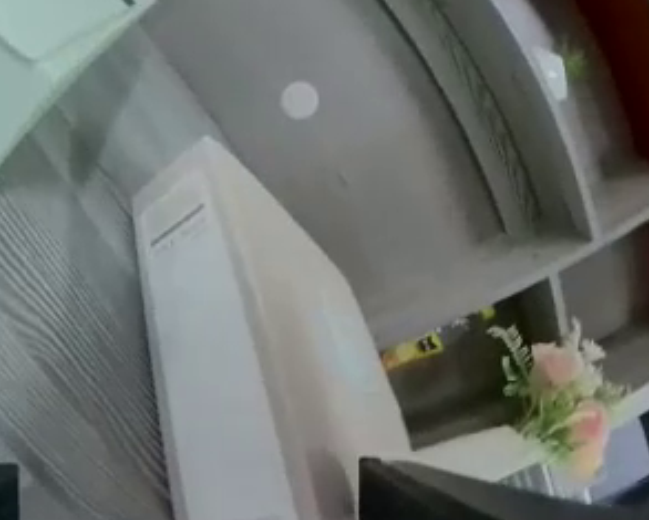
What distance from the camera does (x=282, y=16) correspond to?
0.416m

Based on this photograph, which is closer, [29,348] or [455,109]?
[29,348]

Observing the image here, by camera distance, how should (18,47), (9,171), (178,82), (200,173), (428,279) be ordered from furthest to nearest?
(428,279) > (178,82) > (200,173) > (9,171) > (18,47)

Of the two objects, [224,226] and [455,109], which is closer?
[224,226]

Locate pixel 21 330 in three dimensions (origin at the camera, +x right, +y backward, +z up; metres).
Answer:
(-0.089, -0.071, -0.020)

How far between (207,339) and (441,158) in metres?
0.452

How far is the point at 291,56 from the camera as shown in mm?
434

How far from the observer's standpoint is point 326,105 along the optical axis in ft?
1.492

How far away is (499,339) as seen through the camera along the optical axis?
49.1cm

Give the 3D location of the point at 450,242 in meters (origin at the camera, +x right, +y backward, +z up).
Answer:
(0.182, -0.509, 0.027)

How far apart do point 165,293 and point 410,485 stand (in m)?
0.106

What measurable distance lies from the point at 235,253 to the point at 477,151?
17.48 inches

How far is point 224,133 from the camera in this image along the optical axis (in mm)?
460

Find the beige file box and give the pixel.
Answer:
(242, 432)

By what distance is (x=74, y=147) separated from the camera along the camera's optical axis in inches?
5.47

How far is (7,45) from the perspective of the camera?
54mm

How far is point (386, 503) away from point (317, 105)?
46.6cm

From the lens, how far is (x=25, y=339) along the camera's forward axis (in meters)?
0.071
